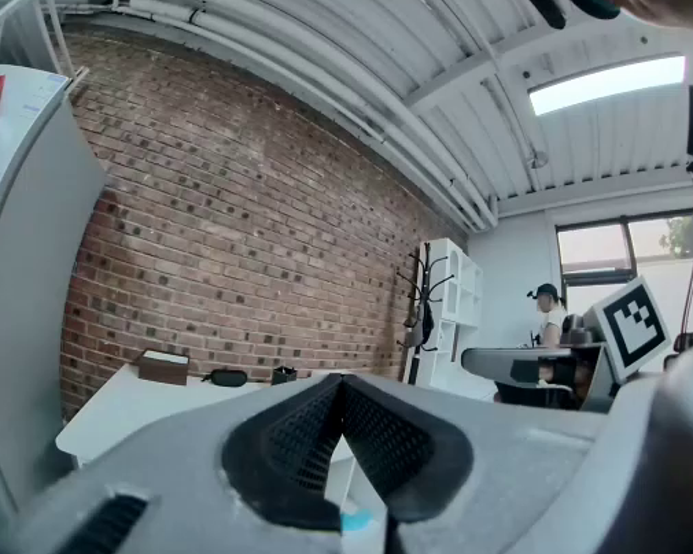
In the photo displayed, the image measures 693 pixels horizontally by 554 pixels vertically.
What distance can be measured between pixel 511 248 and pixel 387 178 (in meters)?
1.852

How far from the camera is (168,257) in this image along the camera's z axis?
74.0cm

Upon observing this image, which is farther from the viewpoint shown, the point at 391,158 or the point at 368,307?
the point at 391,158

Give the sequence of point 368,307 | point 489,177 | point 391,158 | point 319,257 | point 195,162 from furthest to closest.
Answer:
point 489,177 → point 391,158 → point 368,307 → point 319,257 → point 195,162

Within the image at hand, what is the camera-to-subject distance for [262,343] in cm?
99.3

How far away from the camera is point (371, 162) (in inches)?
62.09

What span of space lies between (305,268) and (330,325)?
1.269 ft

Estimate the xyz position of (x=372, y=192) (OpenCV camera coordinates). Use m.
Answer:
(0.207, -0.665, 1.554)

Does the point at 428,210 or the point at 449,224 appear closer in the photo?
the point at 428,210

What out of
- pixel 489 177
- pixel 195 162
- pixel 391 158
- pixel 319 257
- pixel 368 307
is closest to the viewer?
pixel 195 162

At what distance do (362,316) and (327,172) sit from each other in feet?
3.337

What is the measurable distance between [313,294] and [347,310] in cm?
28.1

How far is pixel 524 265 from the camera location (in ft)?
6.682

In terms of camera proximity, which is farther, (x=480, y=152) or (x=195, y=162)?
(x=480, y=152)

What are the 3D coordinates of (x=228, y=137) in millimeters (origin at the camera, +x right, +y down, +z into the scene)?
(-635, -756, 898)

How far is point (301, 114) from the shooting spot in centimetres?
118.5

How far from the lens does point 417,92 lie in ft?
4.086

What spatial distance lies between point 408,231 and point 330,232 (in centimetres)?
86.3

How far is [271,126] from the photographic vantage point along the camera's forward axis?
104.9 cm

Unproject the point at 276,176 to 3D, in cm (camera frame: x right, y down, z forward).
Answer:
(-39.8, -57.8, 107.6)

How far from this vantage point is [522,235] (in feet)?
7.005

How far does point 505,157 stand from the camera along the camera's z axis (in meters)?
1.712

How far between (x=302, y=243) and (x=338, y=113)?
1116 mm
